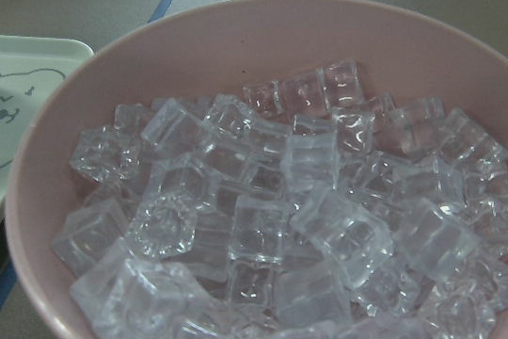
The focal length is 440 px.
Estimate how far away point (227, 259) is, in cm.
18.0
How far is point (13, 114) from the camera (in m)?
0.30
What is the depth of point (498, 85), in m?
0.20
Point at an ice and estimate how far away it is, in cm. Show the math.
Location: (90, 230)
Endpoints: (61, 259), (117, 203)
Span in pixels = sqrt((117 - 61)^2 + (259 - 203)^2) = 79 px
Real span: about 2.9 cm
Depth = focal length * real span / span in pixels = 440 * 2.9 / 79 = 16.2 cm
